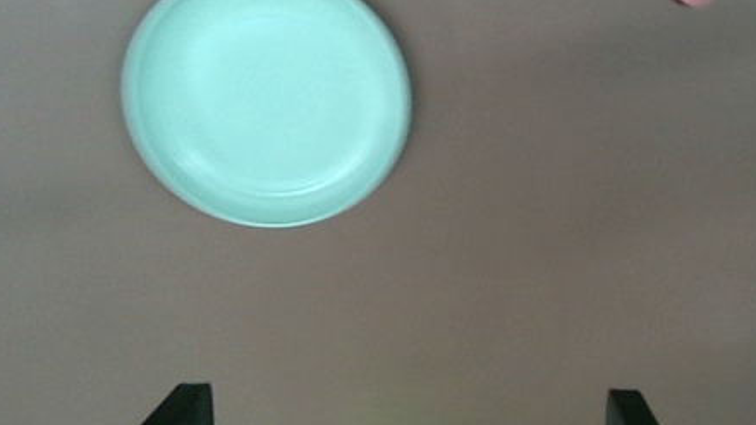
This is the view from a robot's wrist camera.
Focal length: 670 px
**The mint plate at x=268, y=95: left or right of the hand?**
left

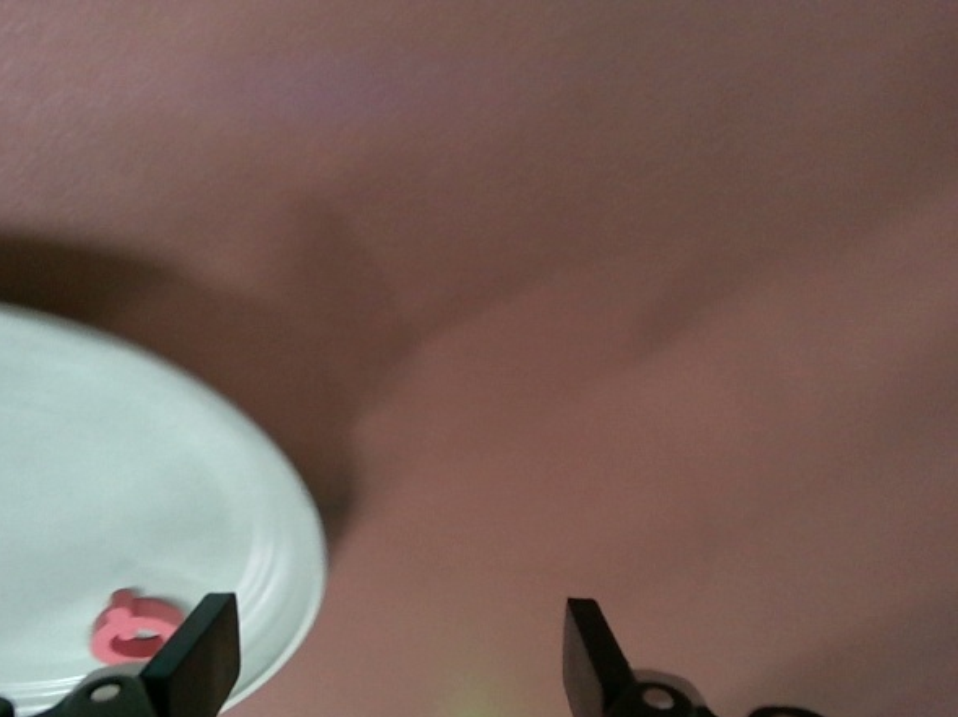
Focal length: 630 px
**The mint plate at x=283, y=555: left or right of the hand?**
left

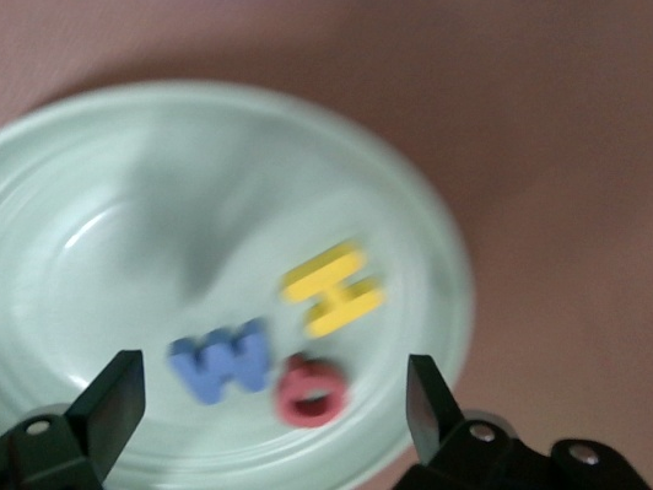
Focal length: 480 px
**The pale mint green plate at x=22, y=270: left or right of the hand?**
left

